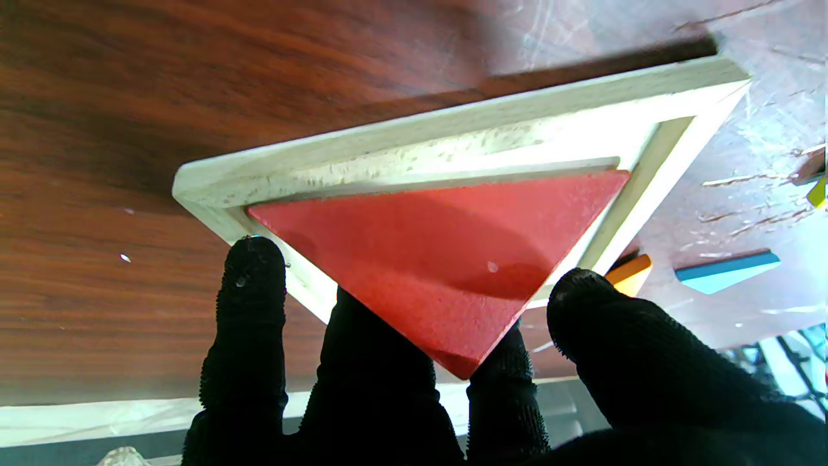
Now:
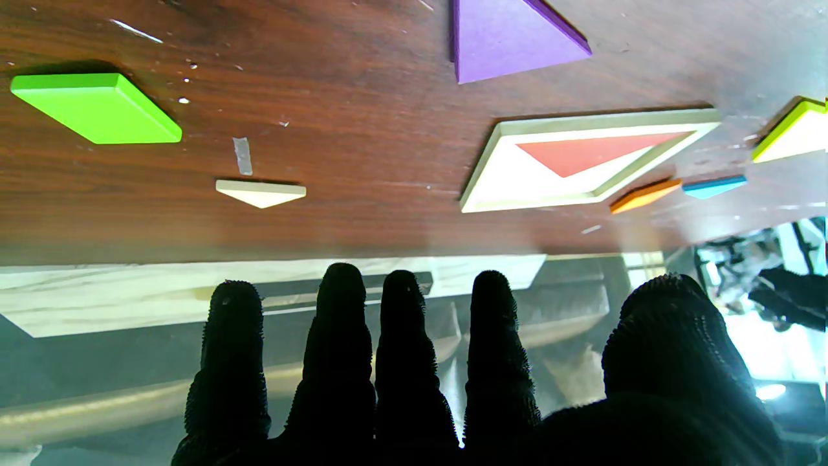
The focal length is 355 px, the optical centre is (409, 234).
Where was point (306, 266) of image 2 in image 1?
[86, 414]
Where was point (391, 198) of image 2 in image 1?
[67, 286]
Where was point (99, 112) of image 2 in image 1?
out of view
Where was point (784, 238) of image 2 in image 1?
[771, 354]
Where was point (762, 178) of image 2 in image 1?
[793, 258]
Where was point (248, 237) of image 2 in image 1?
out of view
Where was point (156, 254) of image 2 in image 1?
out of view
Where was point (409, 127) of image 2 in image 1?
out of view
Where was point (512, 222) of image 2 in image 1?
hidden
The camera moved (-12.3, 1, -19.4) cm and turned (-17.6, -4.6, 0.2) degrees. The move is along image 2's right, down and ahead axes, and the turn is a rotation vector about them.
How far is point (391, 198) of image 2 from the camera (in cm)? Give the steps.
Same point in image 1: (67, 286)
Lens distortion: small
Corrected for the turn = (67, 286) rotated by (17.6, 4.6, -0.2) degrees = (117, 177)
Disparity in x = 117 - 391 = -274 px
Pixels from centre = 117 - 409 = -292 px
Depth = (focal length × move right - pixels from centre × move ahead) / disparity = (355 × (-12.3) - (-292) × (-19.4)) / (-274) = (-4366.5 - 5664.8) / (-274) = -10031.3 / (-274) = 36.6 cm
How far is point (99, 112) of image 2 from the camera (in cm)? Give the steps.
Same point in image 1: out of view, so can't triangulate
Depth by eye ≈ 17.4 cm
